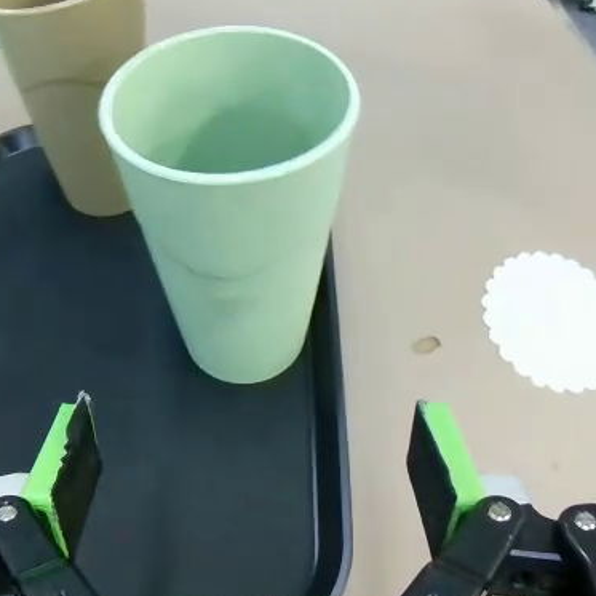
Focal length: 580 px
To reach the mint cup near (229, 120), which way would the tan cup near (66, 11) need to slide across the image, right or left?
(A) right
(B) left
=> (A) right
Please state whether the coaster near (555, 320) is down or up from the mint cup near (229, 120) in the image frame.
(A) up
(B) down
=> (B) down
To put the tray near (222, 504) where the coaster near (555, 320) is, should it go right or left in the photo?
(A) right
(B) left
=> (A) right
